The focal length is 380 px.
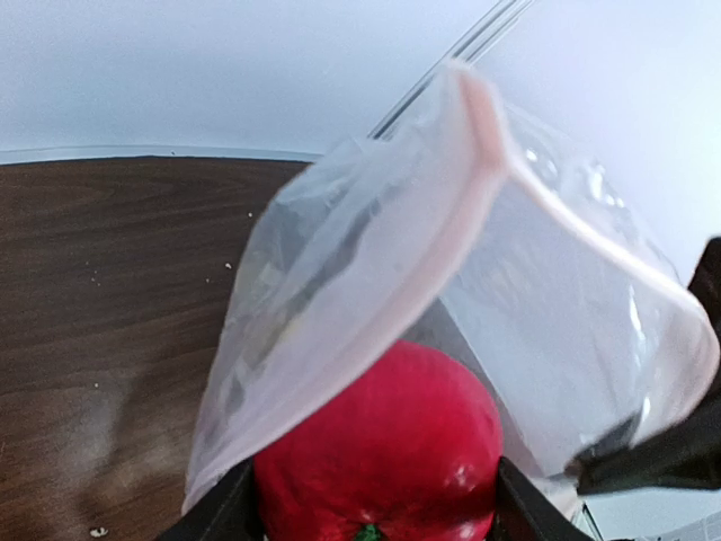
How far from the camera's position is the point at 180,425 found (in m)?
0.25

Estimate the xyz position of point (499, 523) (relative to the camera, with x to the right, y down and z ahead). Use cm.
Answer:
(3.3, 6.1, 7.8)

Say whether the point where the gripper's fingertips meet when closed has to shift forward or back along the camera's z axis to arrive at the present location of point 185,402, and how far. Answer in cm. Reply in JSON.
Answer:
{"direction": "forward", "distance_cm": 17.3}

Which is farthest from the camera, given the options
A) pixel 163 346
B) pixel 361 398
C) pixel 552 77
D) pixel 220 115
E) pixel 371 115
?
pixel 371 115

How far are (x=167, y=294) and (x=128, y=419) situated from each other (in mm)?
119

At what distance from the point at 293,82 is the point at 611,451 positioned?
0.50 metres

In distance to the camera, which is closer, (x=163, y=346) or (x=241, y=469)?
(x=241, y=469)

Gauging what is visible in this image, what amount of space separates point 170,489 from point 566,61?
0.71 meters

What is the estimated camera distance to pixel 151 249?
317 mm

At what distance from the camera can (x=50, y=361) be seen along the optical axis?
0.677ft

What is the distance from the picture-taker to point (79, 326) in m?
0.24

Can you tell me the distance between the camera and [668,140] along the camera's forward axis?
402mm

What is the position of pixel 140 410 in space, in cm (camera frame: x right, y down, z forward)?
(-17.2, 9.7, 23.8)

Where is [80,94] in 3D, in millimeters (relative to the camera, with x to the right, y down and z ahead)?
(-287, -186, 268)

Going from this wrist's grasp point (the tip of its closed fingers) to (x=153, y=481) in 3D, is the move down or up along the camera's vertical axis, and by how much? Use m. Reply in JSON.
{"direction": "down", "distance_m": 0.090}

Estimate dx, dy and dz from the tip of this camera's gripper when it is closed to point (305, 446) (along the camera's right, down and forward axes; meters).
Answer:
(-0.015, -0.017, -0.017)

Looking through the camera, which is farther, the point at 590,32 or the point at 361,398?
the point at 590,32

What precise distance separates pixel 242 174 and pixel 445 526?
0.47 m

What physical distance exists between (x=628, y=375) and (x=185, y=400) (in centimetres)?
59.1

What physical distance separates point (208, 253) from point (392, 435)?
0.34 metres

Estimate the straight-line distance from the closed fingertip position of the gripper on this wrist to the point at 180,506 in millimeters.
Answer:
215

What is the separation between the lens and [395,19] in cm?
43.0

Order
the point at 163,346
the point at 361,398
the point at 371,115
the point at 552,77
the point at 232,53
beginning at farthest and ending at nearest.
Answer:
1. the point at 371,115
2. the point at 552,77
3. the point at 232,53
4. the point at 163,346
5. the point at 361,398

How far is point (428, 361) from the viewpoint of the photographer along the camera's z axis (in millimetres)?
88

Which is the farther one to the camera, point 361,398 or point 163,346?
point 163,346

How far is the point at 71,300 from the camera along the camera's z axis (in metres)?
0.24

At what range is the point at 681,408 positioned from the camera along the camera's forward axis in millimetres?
69
